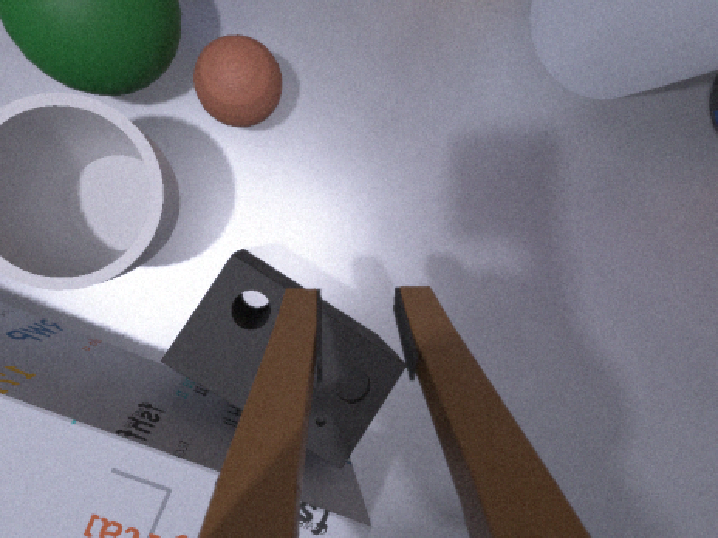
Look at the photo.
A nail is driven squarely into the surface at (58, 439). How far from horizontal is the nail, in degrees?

90°

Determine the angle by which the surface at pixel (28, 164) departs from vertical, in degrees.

7°

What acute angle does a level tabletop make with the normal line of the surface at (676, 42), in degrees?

2°

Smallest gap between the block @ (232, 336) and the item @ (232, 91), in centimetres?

5.7 cm

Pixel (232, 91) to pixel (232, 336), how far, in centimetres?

10.0 cm

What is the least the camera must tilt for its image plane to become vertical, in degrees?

78°

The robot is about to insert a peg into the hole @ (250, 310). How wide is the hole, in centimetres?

1.5 cm

